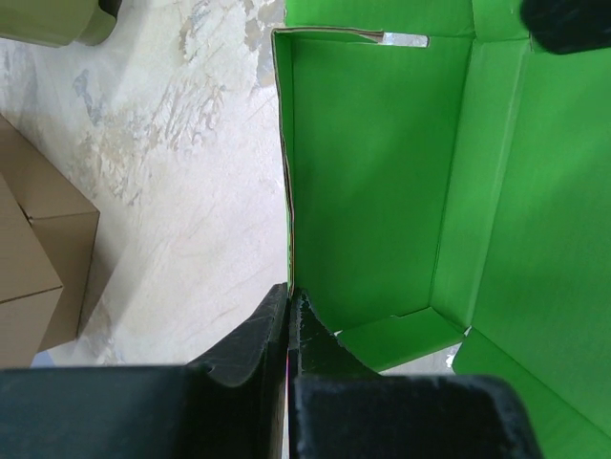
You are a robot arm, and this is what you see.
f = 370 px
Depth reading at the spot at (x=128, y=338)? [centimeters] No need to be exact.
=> 38 centimetres
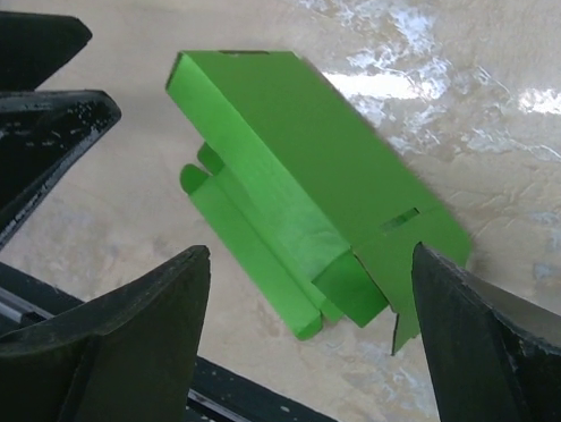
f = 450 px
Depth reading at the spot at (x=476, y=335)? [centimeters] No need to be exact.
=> 9 centimetres
